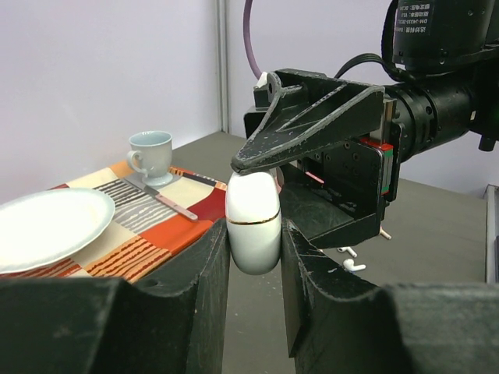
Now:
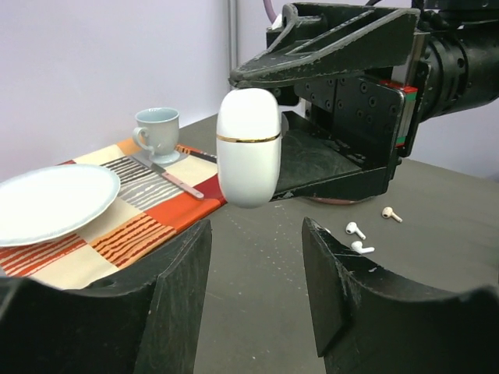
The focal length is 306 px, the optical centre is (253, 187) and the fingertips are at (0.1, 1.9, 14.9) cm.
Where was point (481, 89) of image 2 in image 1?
[451, 128]
